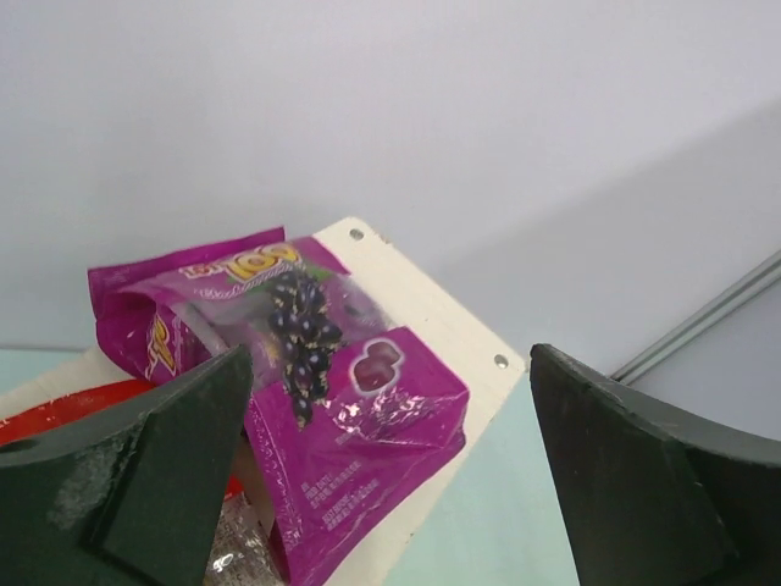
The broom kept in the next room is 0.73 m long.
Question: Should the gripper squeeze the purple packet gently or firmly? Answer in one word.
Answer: Gently

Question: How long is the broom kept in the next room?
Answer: The broom in the next room is 0.73 m long.

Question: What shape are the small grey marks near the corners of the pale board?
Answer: The small grey marks are round.

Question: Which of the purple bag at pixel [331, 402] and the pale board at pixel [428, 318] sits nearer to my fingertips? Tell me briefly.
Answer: Should be the purple bag.

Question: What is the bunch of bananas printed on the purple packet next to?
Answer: Those are dark grapes, not bananas.

